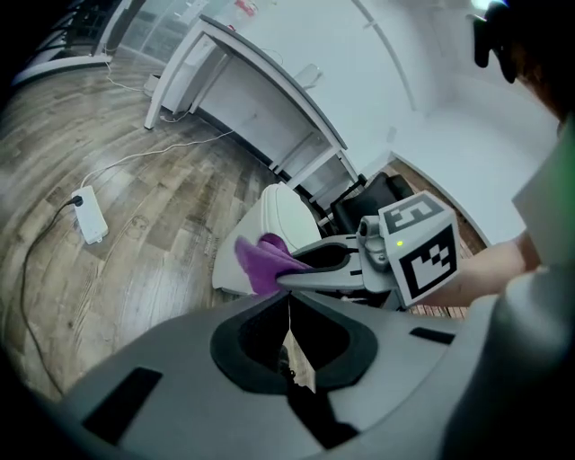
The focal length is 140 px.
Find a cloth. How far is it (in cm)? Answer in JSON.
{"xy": [264, 260], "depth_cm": 16.3}
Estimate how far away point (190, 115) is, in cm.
95.6
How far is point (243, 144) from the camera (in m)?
1.39
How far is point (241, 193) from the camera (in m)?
0.93
